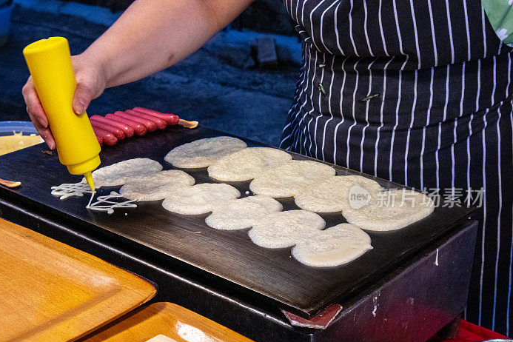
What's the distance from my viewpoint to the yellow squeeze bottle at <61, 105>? The range from the camera to the yellow squeeze bottle at <61, 105> is 1.27 m.
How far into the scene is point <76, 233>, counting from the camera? The depth of point <76, 233> is 1.34 m.
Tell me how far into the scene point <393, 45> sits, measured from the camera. Point <393, 45> sits 1.52 m from the camera.
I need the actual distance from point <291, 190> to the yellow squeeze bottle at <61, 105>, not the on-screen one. The distance from point <291, 190> to the yellow squeeze bottle at <61, 105> is 0.39 m.
